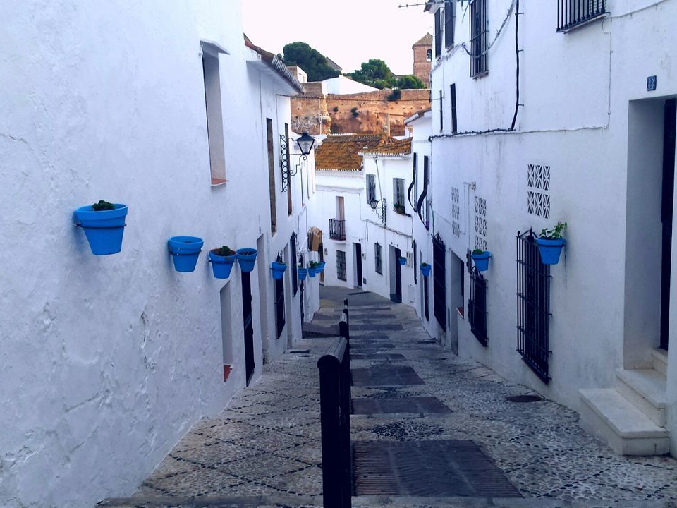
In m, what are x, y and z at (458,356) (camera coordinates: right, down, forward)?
(2.08, 1.78, 13.04)

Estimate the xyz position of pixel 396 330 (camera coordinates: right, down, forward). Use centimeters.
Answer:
(147, 194, 1904)

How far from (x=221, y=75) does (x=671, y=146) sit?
4879 millimetres

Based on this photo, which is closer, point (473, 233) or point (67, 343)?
point (67, 343)

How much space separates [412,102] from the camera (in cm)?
4243

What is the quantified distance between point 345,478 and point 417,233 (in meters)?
17.3

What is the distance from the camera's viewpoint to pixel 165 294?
550cm

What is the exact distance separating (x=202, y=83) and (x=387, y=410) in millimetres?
3497

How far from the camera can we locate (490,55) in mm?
9911

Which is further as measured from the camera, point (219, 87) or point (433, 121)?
point (433, 121)

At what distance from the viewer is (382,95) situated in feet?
138

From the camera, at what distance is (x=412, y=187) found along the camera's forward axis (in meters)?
20.0

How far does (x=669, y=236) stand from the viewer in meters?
5.43

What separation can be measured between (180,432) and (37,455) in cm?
247

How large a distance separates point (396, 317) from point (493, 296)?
39.1 ft

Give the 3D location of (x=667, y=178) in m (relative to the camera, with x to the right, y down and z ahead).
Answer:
(2.37, -0.54, 5.38)

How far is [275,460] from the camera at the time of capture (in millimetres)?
4989

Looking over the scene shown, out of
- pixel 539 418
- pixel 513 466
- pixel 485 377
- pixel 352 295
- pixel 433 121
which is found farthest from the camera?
pixel 352 295

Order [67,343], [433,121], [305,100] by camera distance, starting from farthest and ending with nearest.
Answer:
1. [305,100]
2. [433,121]
3. [67,343]

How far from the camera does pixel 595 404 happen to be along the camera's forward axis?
5.28 metres

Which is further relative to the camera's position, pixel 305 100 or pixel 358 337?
pixel 305 100

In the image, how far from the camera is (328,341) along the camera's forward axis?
49.5 feet

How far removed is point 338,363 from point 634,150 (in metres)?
3.49
